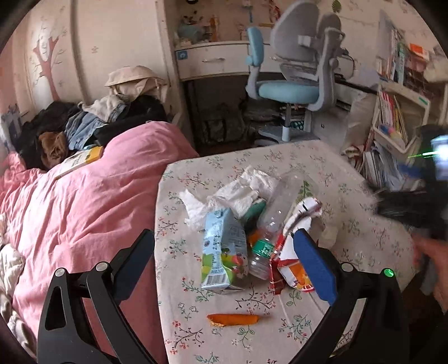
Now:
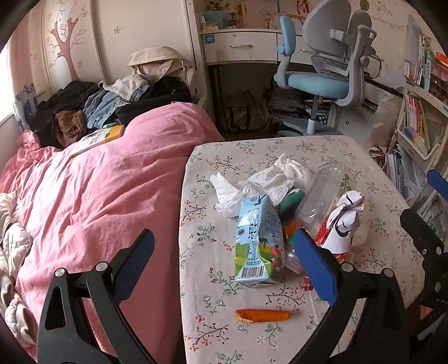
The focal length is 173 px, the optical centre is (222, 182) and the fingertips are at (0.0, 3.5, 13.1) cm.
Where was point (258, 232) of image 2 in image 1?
[221, 243]
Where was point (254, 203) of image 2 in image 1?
[217, 216]
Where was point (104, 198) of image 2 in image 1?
[87, 218]
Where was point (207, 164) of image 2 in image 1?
[178, 181]
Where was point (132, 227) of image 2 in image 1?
[113, 244]
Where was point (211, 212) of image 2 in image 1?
[182, 227]
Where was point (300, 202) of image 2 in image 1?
[261, 212]
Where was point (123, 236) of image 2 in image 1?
[105, 252]
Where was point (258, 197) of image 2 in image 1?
[221, 211]
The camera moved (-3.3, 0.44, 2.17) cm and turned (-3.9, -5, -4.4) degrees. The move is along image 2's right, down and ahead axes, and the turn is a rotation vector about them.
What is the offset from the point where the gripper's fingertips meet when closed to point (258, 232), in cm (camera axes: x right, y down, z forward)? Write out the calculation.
Match in image 1: (221, 243)
Lens distortion: too large to triangulate
Depth ≈ 20.5 cm
Right of the camera ≈ 4.5 cm
Down from the camera ≈ 6.2 cm
From the fingertips = (right, down, depth) − fingertips = (4.5, 6.2, 20.5) − (0.0, 3.5, 13.1) = (4.5, 2.7, 7.4) cm
Would closing now pinch that exact spot? no
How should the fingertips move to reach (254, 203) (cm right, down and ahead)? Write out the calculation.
Match in image 1: (217, 216)
Lens distortion: small
Without the rotation = (217, 216) rotated by (3.9, 5, 4.4) degrees = (230, 204)
Disparity in x = 230 − 254 = -24 px
Pixels from centre = 230 − 222 = 8 px
Depth = (focal length × move right − pixels from centre × move ahead) ÷ disparity = (173 × (-3.3) − 8 × 2.17) ÷ (-24) = (-570.9 − 17.36) ÷ (-24) = -588.26 ÷ (-24) = 24.5 cm
Right of the camera = (x − centre x) × depth ÷ focal length = (254 − 222) × 24.5 ÷ 173 = 4.5 cm
Down from the camera = (y − centre y) × depth ÷ focal length = (203 − 182) × 24.5 ÷ 173 = 3.0 cm
From the fingertips = (right, down, depth) − fingertips = (4.5, 3.0, 24.5) − (0.0, 3.5, 13.1) = (4.5, -0.5, 11.4) cm
Would closing now pinch that exact spot? no
